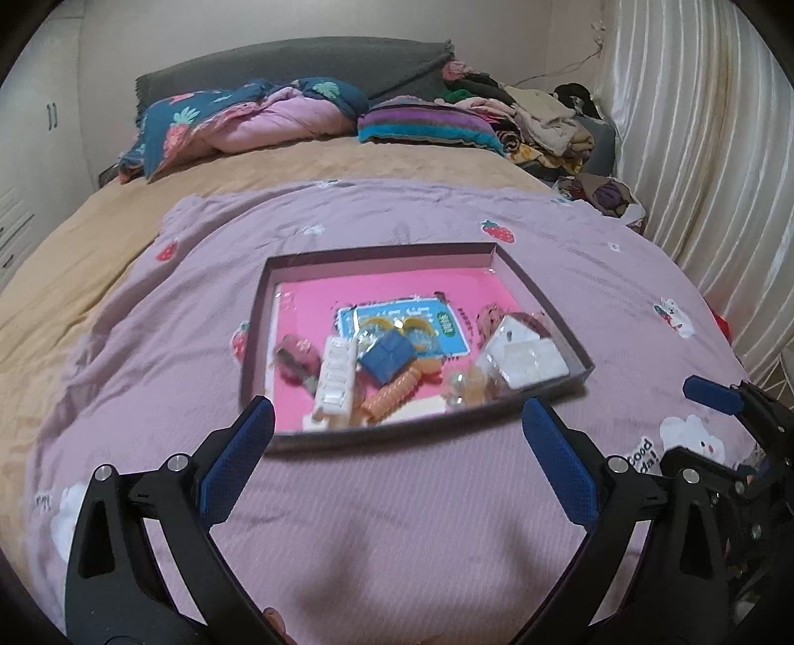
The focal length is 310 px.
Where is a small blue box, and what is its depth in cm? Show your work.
Position in the image: (392, 352)
Opposite edges: (369, 374), (407, 339)
Size in the image = √((407 - 369)² + (374 - 339)²) = 52 px
Real size ≈ 4.3 cm
Distance = focal length · real size / size in the image = 310 · 4.3 / 52 = 25.6 cm
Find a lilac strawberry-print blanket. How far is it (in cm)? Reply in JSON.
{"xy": [406, 545], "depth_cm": 16.4}
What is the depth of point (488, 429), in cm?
23.1
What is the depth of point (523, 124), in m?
1.402
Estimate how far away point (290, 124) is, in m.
0.993
